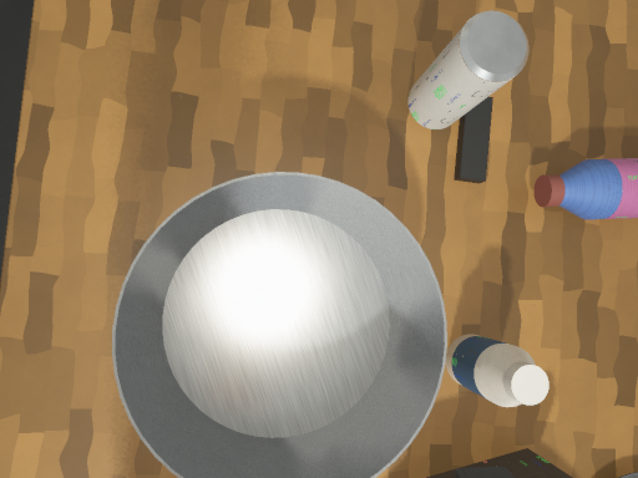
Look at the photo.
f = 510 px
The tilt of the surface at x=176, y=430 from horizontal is 85°.
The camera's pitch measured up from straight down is 8°.
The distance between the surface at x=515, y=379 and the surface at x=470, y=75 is 227 mm.
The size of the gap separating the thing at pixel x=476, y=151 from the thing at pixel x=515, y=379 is 146 mm.
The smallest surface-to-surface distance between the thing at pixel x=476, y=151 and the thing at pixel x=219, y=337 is 106 mm.
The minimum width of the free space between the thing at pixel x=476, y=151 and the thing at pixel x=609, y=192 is 48 mm.
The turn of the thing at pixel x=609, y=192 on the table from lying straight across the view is 3°.
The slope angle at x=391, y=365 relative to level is 79°.
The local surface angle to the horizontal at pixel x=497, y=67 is 2°.
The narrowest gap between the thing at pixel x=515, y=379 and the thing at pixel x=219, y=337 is 46 mm.
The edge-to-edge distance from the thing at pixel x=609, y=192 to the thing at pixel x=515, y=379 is 132 mm.
